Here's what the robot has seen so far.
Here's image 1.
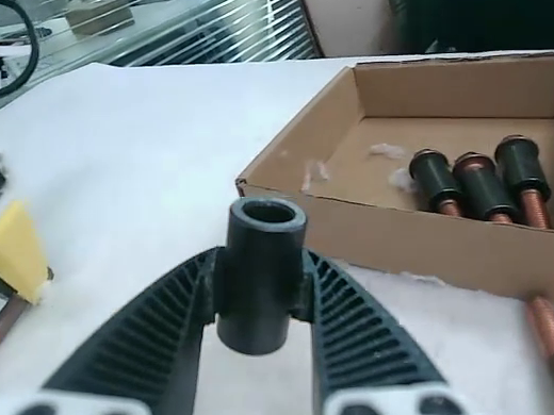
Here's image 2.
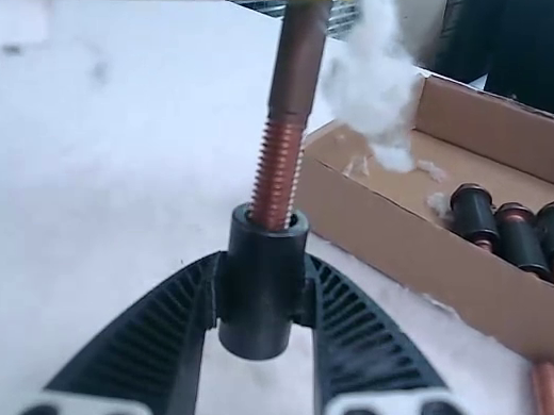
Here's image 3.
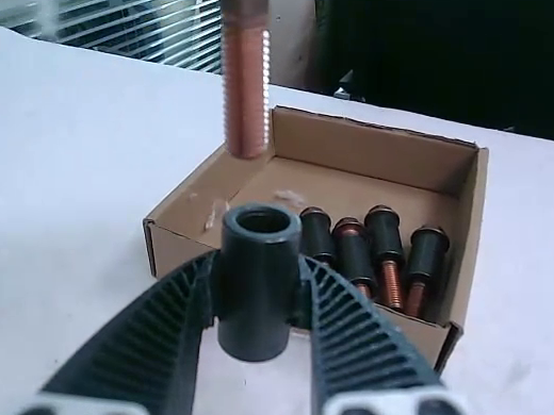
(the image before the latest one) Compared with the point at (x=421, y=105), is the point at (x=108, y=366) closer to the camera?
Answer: yes
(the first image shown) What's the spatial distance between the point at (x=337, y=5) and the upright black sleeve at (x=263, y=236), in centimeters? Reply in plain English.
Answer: A string stretched from the point at (x=337, y=5) to the upright black sleeve at (x=263, y=236) would measure 126.3 cm.
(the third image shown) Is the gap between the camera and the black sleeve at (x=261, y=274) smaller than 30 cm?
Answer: yes
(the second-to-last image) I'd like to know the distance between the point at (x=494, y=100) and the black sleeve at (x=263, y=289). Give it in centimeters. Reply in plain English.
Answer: Taking depth into account, the point at (x=494, y=100) and the black sleeve at (x=263, y=289) are 26.4 cm apart.
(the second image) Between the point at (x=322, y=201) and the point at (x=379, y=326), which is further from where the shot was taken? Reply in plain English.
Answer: Between the point at (x=379, y=326) and the point at (x=322, y=201), the more distant from the lens is the point at (x=322, y=201).
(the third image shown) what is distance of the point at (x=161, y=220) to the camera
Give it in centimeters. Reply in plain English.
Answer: The camera sees the point at (x=161, y=220) at a depth of 24.9 cm.
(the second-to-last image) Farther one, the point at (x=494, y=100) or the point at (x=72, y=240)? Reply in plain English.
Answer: In terms of distance to the camera, between the point at (x=494, y=100) and the point at (x=72, y=240) the larger belongs to the point at (x=494, y=100).
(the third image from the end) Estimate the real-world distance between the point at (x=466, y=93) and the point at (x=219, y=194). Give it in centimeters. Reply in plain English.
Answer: As the crow flies, the point at (x=466, y=93) to the point at (x=219, y=194) is 17.6 cm.
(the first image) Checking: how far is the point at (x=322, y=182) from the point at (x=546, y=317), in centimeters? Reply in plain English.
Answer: Straight-line distance, the point at (x=322, y=182) to the point at (x=546, y=317): 14.9 cm.
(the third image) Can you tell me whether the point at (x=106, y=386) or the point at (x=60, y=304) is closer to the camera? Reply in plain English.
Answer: From the camera's viewpoint, the closer of the point at (x=106, y=386) and the point at (x=60, y=304) is the point at (x=106, y=386).
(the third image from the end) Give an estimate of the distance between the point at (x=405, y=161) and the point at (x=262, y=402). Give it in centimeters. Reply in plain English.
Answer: A straight line from the point at (x=405, y=161) to the point at (x=262, y=402) would be 17.1 cm long.
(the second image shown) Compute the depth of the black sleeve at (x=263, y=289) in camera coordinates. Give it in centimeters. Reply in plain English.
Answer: From the lens, the black sleeve at (x=263, y=289) is about 11.8 cm away.
